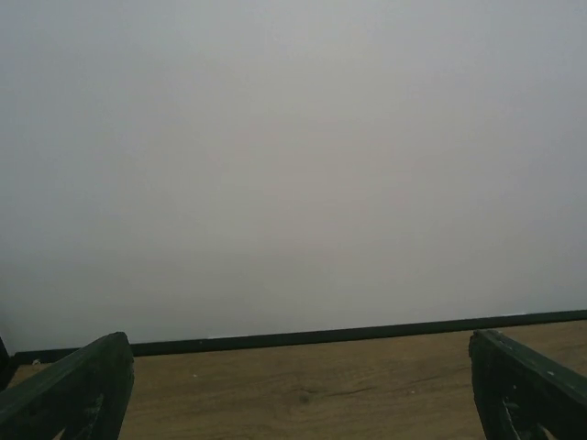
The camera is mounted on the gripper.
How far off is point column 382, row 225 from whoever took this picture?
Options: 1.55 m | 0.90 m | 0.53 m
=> 0.53 m
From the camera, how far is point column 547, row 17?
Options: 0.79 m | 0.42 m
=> 0.42 m
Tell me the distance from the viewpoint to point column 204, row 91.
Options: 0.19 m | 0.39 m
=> 0.39 m
